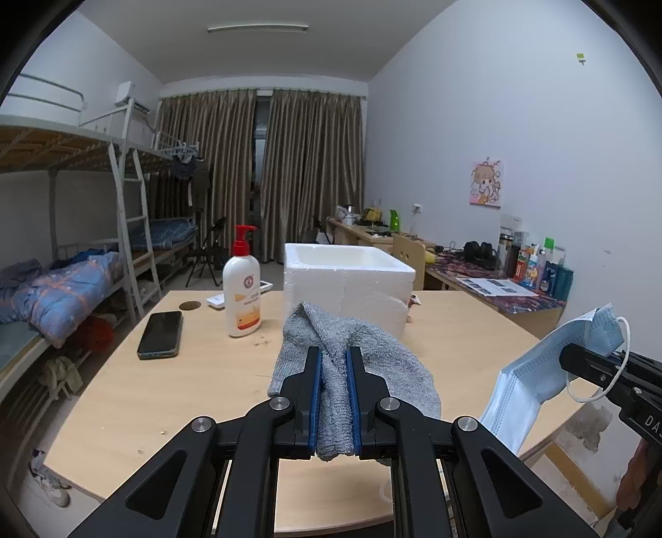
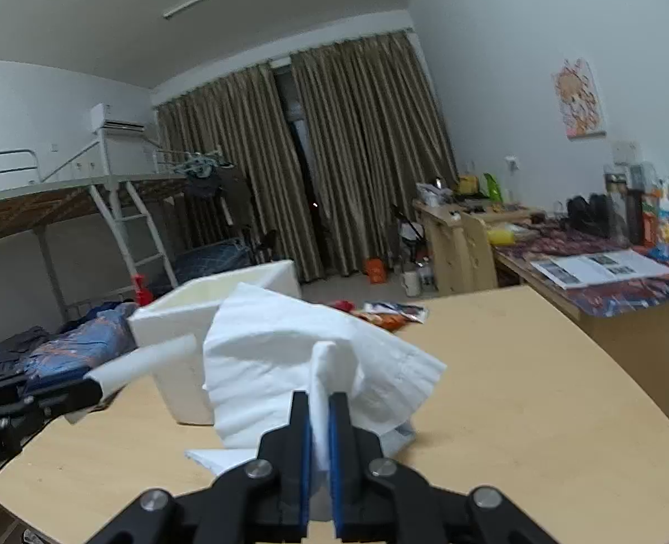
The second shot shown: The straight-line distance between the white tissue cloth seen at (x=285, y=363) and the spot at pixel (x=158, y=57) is 430 cm.
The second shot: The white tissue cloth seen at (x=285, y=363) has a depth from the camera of 13 cm.
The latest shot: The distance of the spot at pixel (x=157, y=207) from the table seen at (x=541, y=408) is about 423 cm.
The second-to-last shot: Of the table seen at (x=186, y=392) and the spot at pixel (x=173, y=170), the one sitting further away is the spot at pixel (x=173, y=170).
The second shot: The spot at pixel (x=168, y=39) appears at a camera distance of 267 cm.
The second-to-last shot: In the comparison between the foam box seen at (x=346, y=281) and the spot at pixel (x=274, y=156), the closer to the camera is the foam box seen at (x=346, y=281).
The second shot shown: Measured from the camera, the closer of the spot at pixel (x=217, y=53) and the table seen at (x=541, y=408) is the table seen at (x=541, y=408).
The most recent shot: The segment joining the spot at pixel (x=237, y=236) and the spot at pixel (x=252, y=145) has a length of 109 cm.
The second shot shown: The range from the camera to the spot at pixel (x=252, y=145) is 372 cm.
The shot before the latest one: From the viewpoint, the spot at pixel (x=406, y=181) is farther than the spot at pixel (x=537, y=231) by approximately 138 cm.
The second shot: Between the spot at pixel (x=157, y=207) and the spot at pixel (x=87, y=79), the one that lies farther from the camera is the spot at pixel (x=157, y=207).
